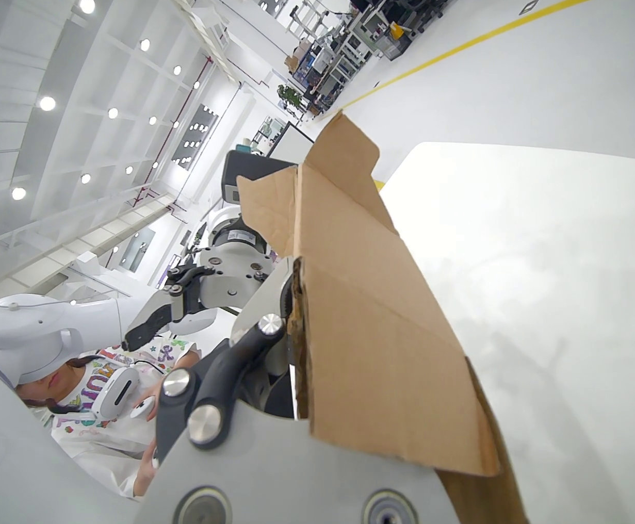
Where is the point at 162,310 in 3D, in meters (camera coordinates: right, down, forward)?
(-0.120, 0.037, 0.182)

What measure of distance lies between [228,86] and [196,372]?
7712mm

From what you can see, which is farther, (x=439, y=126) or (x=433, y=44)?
(x=433, y=44)

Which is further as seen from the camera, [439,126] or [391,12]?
[391,12]

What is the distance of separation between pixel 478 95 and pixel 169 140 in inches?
276.06

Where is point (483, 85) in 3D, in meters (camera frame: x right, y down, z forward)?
(1.047, -1.107, 1.463)

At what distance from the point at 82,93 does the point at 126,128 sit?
1276 mm

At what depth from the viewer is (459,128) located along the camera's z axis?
1472 millimetres

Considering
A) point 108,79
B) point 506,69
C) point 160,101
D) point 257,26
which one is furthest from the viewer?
point 160,101

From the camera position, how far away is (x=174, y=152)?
6.04 m

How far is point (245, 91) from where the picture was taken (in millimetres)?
5837

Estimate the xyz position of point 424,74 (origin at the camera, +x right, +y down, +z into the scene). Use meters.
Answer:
(1.026, -1.811, 2.255)

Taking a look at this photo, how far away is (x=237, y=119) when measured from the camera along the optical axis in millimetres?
5798

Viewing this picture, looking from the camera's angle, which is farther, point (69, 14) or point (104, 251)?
point (104, 251)

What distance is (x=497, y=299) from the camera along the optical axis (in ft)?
0.92

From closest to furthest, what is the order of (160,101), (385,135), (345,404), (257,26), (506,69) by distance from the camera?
(345,404) < (506,69) < (385,135) < (257,26) < (160,101)

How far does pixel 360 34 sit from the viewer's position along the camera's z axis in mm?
3590

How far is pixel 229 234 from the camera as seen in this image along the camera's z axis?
0.26 meters

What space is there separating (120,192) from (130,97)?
2259 mm

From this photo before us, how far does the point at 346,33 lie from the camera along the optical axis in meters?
4.01

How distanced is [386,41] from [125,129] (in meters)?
5.32

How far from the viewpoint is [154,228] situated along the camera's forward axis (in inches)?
223.71

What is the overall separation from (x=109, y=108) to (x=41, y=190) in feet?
6.30
